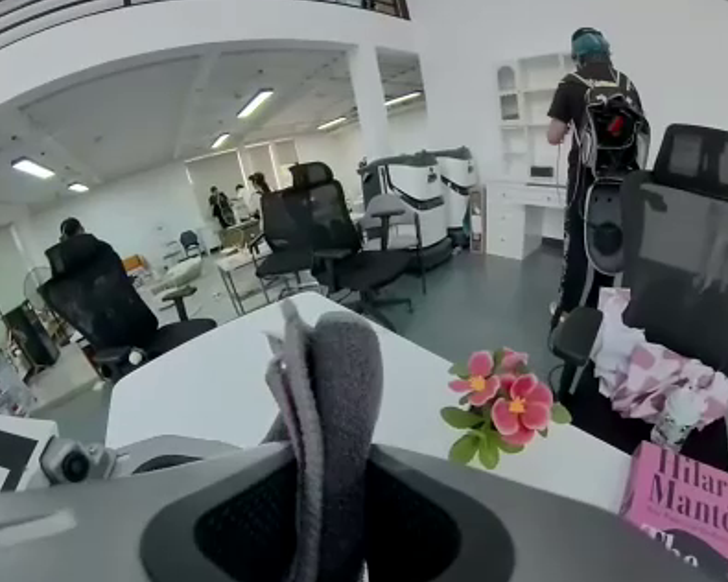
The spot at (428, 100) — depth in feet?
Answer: 10.2 feet
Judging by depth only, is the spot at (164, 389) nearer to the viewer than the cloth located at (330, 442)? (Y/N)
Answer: N
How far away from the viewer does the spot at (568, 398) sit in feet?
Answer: 2.3 feet
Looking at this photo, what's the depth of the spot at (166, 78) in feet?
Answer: 7.3 feet
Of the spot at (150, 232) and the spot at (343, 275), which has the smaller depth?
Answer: the spot at (343, 275)
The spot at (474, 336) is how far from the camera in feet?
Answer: 5.6 feet
